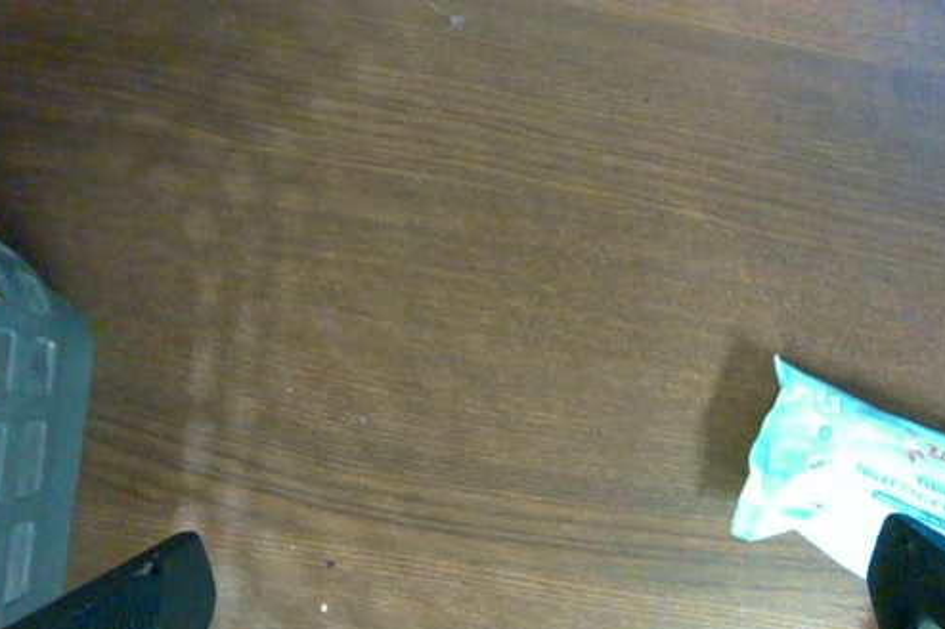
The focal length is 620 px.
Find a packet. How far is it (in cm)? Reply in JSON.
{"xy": [852, 465], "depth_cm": 26.3}
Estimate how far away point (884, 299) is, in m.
0.31
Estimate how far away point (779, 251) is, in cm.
30.7
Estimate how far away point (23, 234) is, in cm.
28.7
